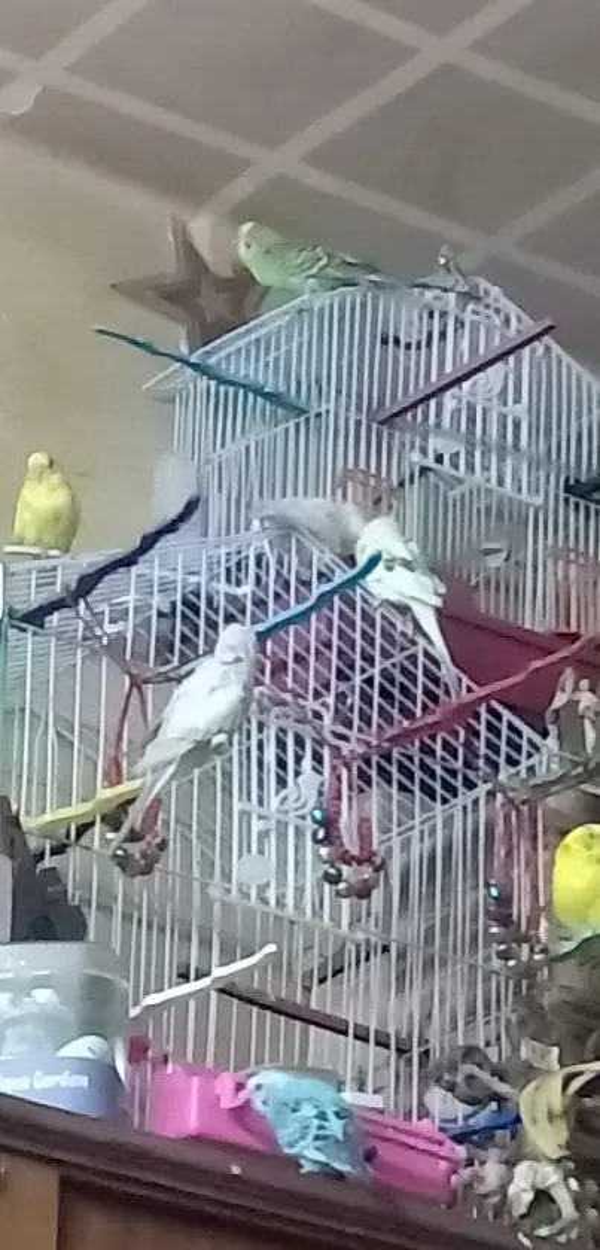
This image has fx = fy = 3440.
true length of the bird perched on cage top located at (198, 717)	0.2 m
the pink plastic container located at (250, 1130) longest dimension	0.2 m
